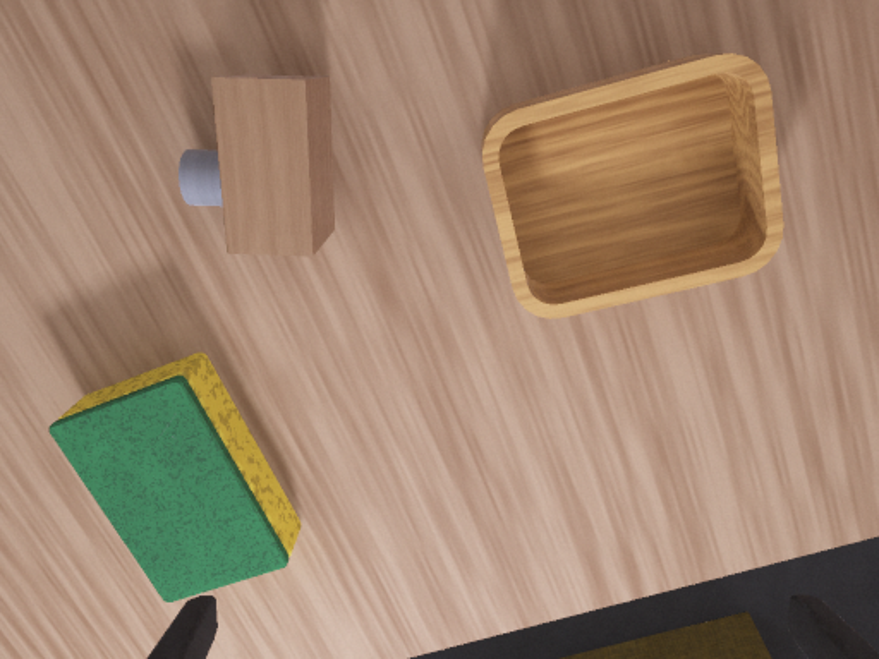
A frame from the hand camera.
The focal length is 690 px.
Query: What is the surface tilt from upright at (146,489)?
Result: 90 deg
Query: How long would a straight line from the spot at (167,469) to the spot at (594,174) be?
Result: 8.8 inches
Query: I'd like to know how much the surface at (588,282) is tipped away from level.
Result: 89 deg
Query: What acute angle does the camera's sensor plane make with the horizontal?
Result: 22 deg
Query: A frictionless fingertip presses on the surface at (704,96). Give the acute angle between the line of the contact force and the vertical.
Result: 0 deg
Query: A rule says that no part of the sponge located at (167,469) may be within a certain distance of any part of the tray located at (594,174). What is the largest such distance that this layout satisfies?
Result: 5.7 inches
